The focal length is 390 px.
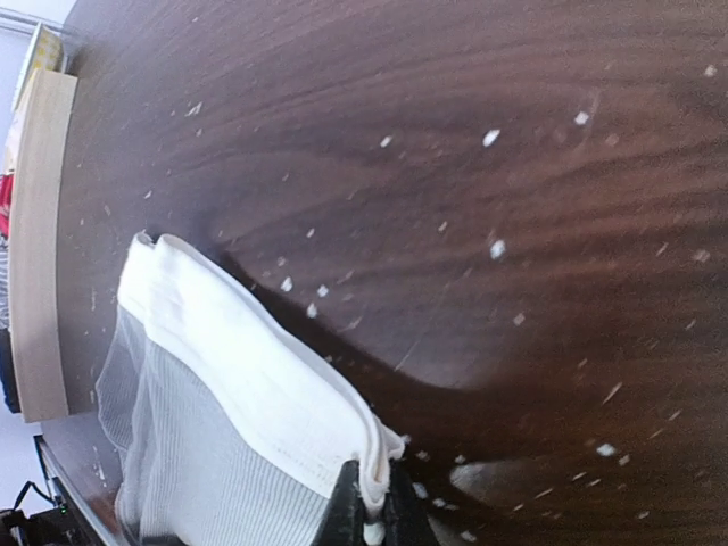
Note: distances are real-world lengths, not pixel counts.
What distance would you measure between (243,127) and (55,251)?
295 millimetres

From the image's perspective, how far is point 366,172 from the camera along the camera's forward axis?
100 mm

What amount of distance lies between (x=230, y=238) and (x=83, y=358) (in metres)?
0.213

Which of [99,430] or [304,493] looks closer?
[304,493]

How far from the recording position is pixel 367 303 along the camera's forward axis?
0.100m

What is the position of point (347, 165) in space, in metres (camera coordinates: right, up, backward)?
(-0.006, 0.029, -0.104)

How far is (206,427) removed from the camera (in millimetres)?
135

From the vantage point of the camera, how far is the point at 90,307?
0.218m

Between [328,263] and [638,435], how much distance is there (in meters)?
0.090

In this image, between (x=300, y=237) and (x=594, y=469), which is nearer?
(x=594, y=469)

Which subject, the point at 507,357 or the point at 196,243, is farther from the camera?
the point at 196,243

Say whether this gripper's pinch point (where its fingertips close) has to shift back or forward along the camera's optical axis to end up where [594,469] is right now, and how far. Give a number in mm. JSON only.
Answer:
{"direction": "back", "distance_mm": 23}

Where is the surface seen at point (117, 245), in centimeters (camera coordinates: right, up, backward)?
(-14.3, 1.4, -18.8)

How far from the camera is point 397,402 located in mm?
96

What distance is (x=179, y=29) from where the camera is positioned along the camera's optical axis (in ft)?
0.533

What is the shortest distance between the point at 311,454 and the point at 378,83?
0.109 meters

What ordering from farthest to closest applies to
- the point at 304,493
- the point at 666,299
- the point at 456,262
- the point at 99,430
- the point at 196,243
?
the point at 99,430, the point at 196,243, the point at 304,493, the point at 456,262, the point at 666,299

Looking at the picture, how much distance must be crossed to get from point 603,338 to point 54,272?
1.324 feet

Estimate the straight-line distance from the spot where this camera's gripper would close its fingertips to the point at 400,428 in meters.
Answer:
0.015

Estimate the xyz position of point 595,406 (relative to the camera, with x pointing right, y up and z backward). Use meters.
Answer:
(0.049, -0.029, -0.070)

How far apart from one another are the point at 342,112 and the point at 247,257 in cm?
5.7

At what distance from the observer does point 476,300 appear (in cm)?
8.5

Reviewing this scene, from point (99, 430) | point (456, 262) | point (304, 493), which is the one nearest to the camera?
point (456, 262)

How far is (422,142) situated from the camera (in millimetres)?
92

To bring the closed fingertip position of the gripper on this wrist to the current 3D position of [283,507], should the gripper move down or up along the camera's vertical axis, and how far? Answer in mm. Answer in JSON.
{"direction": "down", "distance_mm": 27}

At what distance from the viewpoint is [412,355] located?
0.307ft

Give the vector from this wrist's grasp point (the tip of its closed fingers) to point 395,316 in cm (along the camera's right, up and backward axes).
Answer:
(0.5, 4.3, -0.4)
